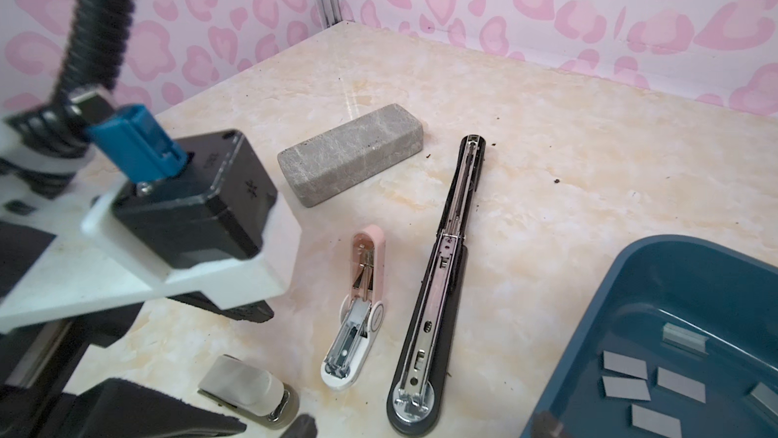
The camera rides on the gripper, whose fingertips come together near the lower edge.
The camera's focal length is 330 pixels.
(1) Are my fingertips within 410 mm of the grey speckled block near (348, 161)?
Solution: yes
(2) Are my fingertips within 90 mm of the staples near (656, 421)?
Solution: no
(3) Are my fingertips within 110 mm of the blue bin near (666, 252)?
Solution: no
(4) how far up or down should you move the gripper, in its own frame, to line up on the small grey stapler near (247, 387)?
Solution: 82 mm down
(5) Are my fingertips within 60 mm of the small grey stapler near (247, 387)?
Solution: no
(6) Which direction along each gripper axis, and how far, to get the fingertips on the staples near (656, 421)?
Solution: 148 mm right, 99 mm down and 73 mm forward
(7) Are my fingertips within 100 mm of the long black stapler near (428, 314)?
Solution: no
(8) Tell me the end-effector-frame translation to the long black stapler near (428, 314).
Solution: 8 mm right, 65 mm down and 131 mm forward
